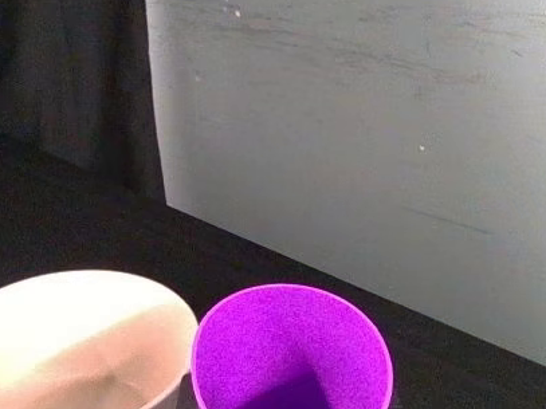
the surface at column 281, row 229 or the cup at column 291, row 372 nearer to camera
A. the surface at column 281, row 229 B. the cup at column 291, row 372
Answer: B
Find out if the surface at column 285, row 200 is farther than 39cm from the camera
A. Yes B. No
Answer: A
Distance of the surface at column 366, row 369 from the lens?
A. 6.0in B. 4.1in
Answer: A
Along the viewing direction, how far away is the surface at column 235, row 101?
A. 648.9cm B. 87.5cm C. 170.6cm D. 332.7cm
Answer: B
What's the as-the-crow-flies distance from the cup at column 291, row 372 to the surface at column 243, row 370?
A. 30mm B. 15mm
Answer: B
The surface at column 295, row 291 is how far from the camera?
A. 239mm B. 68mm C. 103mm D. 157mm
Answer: D
